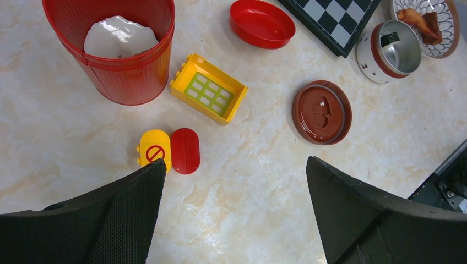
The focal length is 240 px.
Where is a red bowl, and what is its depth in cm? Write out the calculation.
Position in the image: (261, 24)
Endpoints: (230, 14), (293, 35)
Size in pixels = sqrt((293 - 230)^2 + (35 - 14)^2) = 66 px
Real size ≈ 10.9 cm
Depth = focal length * real size / size in pixels = 240 * 10.9 / 66 = 39.6 cm
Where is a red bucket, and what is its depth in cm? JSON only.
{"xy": [129, 79], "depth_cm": 24.0}
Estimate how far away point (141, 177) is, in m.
0.110
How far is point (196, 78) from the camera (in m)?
0.373
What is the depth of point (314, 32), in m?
0.449
